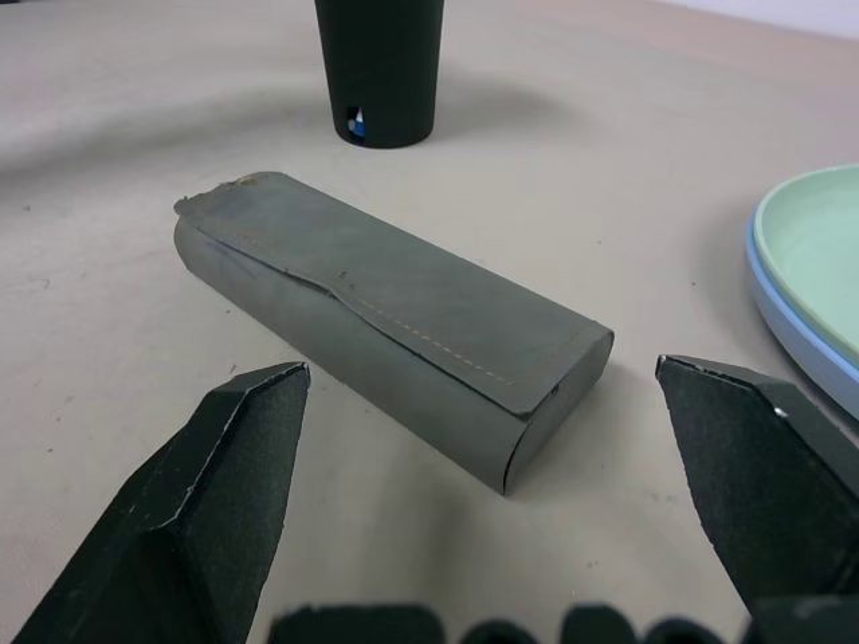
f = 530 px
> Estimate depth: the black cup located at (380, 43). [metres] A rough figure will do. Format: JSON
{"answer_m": 0.25}
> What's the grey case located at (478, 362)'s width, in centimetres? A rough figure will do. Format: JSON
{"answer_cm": 5}
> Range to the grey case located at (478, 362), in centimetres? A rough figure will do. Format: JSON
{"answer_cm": 13}
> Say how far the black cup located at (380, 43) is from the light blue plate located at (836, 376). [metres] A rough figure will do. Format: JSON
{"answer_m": 0.23}
